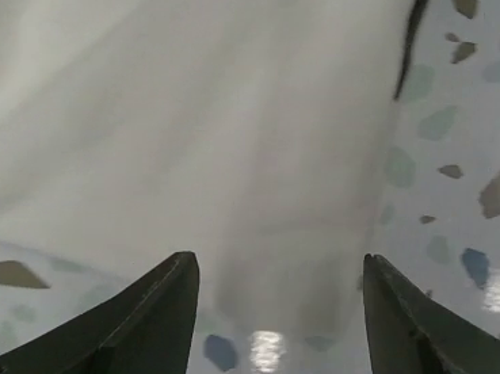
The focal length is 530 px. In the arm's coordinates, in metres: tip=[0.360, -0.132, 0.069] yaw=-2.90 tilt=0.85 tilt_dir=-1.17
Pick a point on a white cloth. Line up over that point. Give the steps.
White cloth: pixel (134, 48)
Spot straight below the gripper: (309, 240)
Gap right in the picture ~ -0.068 m
Gap up in the picture ~ 0.074 m
Picture right, in the arm's axes = (cos(yaw), sin(yaw)) = (cos(-2.90), sin(-2.90)) = (-0.971, -0.239)
Picture up, in the arm's axes = (-sin(yaw), cos(yaw)) = (0.239, -0.971)
Move = gap right * picture right + gap up * picture up = -0.068 * (-0.971, -0.239) + 0.074 * (0.239, -0.971) = (0.084, -0.056) m
New position = tip + move = (0.360, -0.132) + (0.084, -0.056) = (0.444, -0.188) m
Distance to move = sqrt(0.084**2 + (-0.056)**2) = 0.101 m
Lined up to begin with (within 0.02 m)? 0.101 >= 0.02, so no
